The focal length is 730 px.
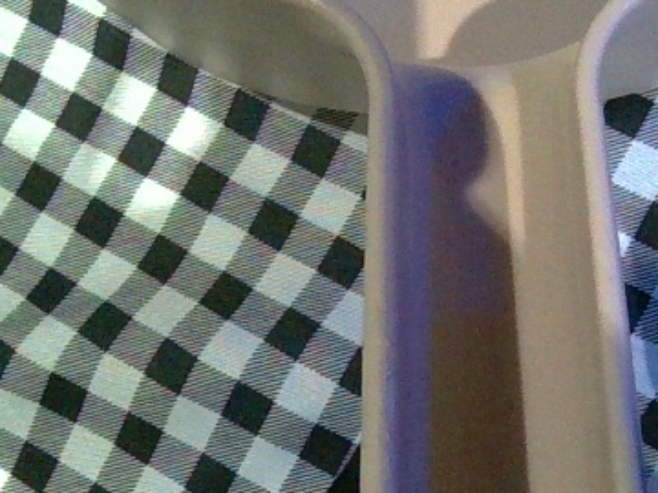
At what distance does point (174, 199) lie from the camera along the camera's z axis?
18.4 cm

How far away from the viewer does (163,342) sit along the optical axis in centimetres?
17.4

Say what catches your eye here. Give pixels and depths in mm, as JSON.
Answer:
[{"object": "dustpan handle", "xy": [494, 398], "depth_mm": 89}]

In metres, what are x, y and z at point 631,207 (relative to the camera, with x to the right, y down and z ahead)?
(0.067, -0.009, 0.157)

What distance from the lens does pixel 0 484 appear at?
0.594 ft

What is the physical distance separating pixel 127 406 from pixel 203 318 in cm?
2.7

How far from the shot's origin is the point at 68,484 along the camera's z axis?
0.579ft

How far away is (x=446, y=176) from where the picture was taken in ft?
0.328

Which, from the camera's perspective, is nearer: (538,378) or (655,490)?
(538,378)

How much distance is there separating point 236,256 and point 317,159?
30 mm

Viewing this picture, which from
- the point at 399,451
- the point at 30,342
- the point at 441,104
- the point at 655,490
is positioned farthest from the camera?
the point at 30,342

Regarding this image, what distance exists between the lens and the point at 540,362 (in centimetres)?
8.7

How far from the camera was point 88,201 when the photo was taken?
7.47 inches

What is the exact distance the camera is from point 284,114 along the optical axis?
181mm

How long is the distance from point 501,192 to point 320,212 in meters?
0.080

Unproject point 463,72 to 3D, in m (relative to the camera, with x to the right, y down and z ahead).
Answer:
(0.019, -0.025, 0.105)

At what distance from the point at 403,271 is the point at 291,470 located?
0.093 meters

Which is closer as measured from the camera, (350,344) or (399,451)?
(399,451)
